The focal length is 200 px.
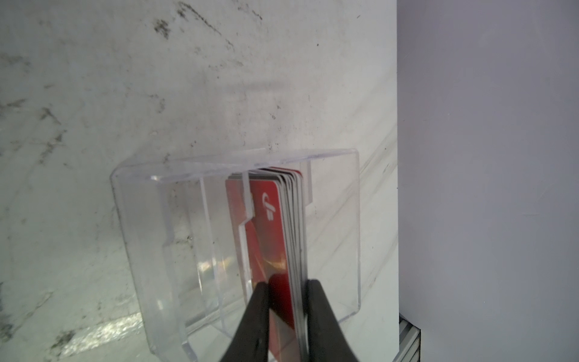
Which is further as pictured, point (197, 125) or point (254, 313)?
point (197, 125)

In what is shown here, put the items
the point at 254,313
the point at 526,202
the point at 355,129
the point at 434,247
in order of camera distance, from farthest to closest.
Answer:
the point at 434,247, the point at 526,202, the point at 355,129, the point at 254,313

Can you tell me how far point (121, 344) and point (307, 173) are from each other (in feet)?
0.52

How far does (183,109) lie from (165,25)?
42mm

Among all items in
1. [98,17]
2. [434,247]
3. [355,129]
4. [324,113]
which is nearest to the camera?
[98,17]

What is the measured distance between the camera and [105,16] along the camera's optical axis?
97 mm

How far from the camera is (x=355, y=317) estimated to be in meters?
0.26

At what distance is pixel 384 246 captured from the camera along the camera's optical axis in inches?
11.11

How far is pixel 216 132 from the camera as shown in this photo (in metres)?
0.13

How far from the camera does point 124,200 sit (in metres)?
0.11

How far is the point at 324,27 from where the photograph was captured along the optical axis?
178 mm

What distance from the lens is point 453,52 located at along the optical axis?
0.27 metres

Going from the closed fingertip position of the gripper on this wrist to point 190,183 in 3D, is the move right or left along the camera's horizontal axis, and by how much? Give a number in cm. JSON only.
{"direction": "left", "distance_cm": 5.9}

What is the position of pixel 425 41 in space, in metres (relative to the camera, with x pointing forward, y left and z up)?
(0.282, -0.194, 0.176)

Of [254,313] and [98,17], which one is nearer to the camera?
[254,313]

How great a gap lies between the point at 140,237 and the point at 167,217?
16 millimetres

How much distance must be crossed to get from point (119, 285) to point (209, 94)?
11.4 centimetres

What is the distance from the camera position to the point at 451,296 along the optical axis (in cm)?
34.2

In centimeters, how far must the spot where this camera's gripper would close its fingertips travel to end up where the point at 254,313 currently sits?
2.5

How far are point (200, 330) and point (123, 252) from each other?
0.07 meters

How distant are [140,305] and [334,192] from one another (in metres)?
0.17

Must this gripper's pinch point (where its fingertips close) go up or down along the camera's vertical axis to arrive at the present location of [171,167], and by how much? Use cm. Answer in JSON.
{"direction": "up", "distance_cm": 5.6}

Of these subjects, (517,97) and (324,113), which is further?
(517,97)

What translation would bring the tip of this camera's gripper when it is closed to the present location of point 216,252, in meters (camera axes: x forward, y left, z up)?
(0.044, 0.048, 0.003)

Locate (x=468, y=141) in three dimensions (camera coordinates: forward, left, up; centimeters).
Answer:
(27.5, -24.8, 4.5)

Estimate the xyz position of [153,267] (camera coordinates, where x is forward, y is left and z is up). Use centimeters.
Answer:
(11.8, 7.7, -4.9)

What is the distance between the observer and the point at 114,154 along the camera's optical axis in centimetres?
10.4
